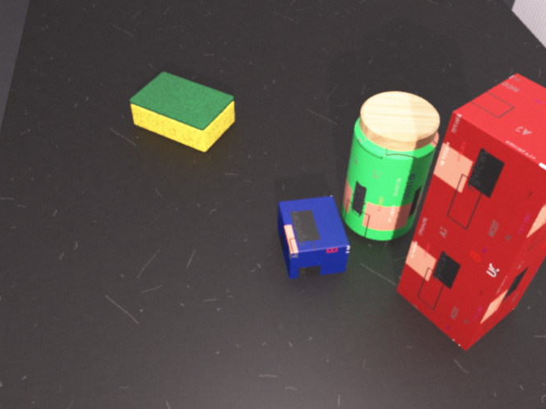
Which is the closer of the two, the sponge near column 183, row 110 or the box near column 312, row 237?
Should be the box.
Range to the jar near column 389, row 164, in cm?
It's about 49.8 centimeters away.
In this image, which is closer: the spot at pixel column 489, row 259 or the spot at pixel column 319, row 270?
The spot at pixel column 489, row 259, it seems.
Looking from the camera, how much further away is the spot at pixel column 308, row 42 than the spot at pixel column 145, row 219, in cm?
I'd say 23.3 centimeters.
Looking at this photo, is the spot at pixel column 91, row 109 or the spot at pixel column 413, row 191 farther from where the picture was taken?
The spot at pixel column 91, row 109 is farther.
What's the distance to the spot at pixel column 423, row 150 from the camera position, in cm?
It's about 49.6 centimeters away.
